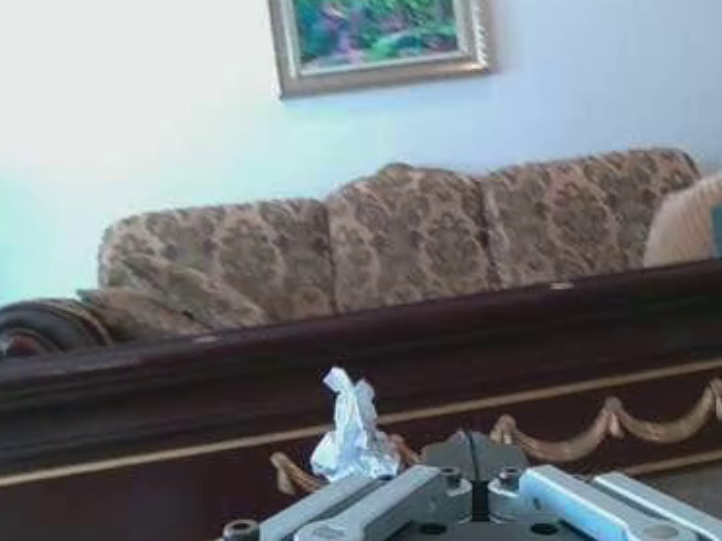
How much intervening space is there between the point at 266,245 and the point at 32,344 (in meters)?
0.856

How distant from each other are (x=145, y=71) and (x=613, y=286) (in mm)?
2549

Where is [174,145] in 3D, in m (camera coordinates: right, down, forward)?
(-0.680, -0.461, 2.896)

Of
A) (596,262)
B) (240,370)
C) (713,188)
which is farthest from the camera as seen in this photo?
(596,262)

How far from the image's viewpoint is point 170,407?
73.7 cm

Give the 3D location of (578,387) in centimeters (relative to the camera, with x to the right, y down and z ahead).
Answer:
(21.6, 11.6, 74.2)

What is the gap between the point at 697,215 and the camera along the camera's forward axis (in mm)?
2157

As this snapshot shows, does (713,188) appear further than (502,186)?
No

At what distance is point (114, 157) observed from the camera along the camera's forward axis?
2.894m

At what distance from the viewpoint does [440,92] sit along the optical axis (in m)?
2.905

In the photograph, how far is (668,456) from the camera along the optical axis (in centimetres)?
74.4

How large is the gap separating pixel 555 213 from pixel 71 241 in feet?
5.682

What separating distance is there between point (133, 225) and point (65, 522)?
1952mm

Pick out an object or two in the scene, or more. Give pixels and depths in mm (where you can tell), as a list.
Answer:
- trash (346, 430)
- table (110, 452): 738 mm

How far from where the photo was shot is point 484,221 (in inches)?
101.69

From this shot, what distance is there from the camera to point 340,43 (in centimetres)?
291.1

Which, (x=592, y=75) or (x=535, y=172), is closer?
(x=535, y=172)

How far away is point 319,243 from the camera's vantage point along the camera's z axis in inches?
101.57
